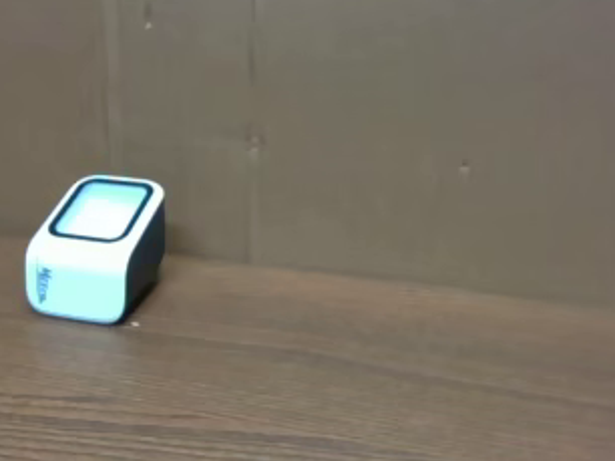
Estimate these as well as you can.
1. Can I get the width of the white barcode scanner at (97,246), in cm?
10.9 centimeters
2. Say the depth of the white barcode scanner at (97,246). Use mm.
522 millimeters
